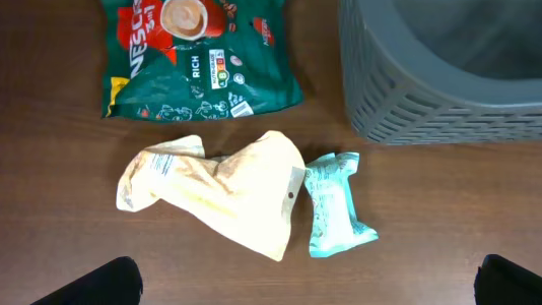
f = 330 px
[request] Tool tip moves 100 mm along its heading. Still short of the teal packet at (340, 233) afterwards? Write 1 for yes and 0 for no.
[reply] 1
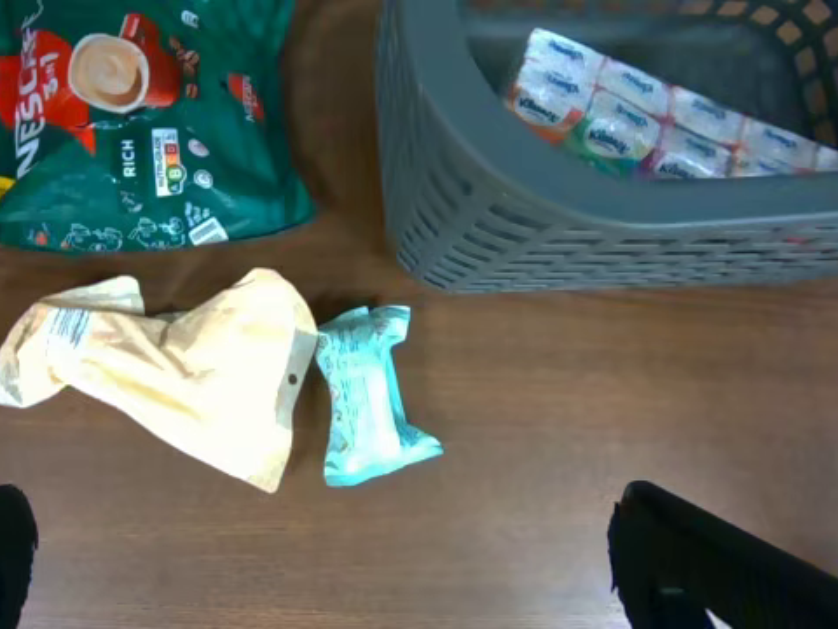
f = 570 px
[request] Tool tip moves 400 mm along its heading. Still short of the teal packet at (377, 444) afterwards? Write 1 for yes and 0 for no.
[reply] 0
